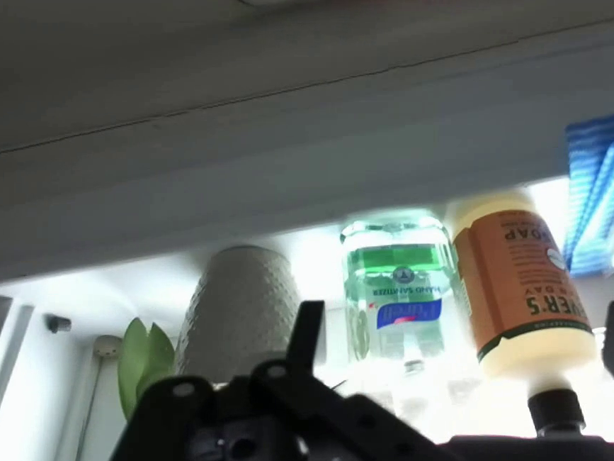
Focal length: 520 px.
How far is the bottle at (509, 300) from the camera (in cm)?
28.7
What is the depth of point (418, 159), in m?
0.367
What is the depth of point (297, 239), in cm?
34.6
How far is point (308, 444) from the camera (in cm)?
9.5
